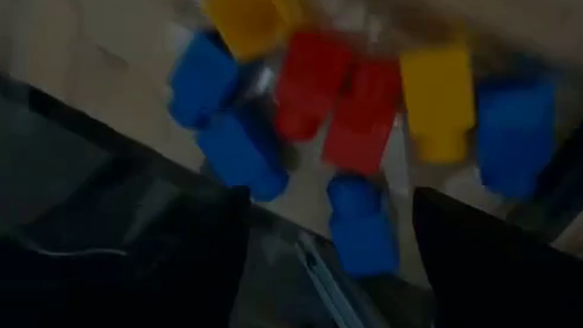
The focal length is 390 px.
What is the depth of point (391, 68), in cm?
19.8
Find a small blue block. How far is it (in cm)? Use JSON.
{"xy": [363, 238], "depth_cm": 22.4}
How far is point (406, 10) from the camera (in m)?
0.211
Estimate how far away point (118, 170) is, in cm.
30.6
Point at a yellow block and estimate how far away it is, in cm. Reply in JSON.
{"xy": [438, 83], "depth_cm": 18.7}
